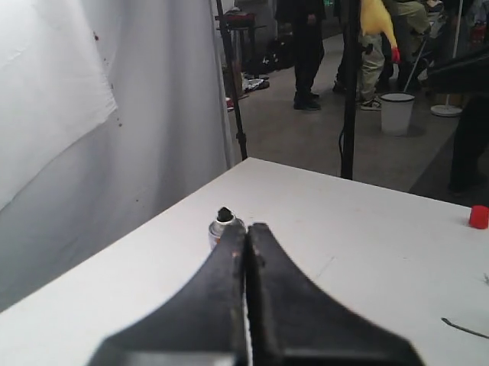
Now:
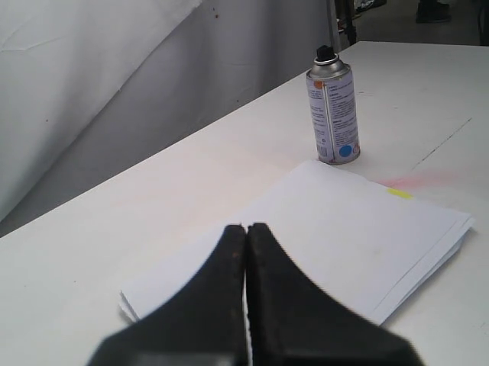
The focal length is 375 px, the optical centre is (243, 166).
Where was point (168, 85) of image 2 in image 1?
[65, 192]
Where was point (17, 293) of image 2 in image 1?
out of view
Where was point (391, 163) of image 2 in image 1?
hidden
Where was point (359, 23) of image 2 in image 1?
[247, 102]
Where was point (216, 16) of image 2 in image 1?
[120, 125]
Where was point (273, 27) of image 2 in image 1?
[173, 133]
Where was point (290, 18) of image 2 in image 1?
[189, 126]
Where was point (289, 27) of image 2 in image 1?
[188, 133]
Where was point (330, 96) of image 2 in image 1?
hidden
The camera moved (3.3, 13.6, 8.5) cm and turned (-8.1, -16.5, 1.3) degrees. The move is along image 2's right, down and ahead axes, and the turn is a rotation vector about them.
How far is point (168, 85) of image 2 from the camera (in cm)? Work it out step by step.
Same point in image 1: (65, 192)
Lens distortion: small
Without the rotation = (65, 192) rotated by (8.1, 16.5, -1.3) degrees = (184, 141)
Shift in y = 141 − 85 = 56 px
Pixels from centre = 141 − 166 = -25 px
Depth = (focal length × move down − pixels from centre × move ahead) / shift = (375 × 13.6 − (-25) × 8.5) / 56 = (5100 − (-212.5)) / 56 = 5312.5 / 56 = 94.9 cm
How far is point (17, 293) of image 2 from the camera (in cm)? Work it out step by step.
Same point in image 1: out of view, so can't triangulate
Estimated depth ≈ 46.7 cm
